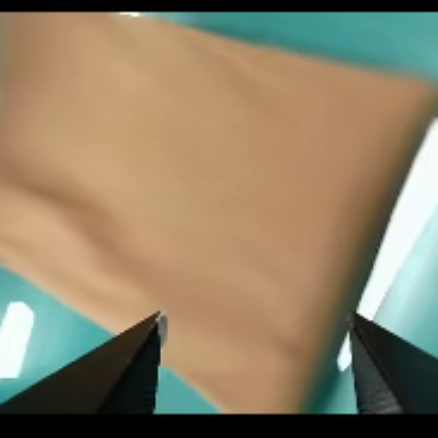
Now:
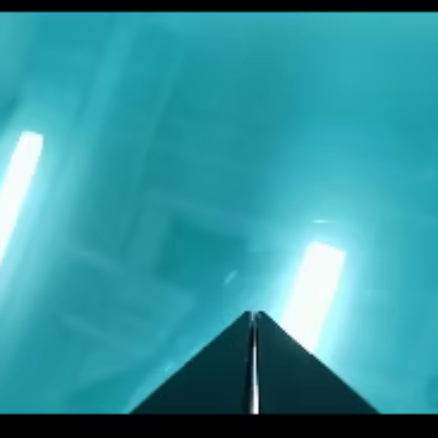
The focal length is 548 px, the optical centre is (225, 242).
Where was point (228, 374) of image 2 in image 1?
on the gripper
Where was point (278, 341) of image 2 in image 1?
on the gripper
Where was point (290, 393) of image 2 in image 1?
on the gripper
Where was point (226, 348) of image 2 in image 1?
on the gripper
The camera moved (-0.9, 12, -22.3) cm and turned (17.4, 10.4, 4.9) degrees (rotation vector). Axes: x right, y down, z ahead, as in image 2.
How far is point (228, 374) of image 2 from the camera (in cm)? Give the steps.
Same point in image 1: it moves with the camera, so can't triangulate
Depth ≈ 12.2 cm
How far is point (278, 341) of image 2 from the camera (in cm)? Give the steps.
Same point in image 1: it moves with the camera, so can't triangulate
Depth ≈ 14.1 cm
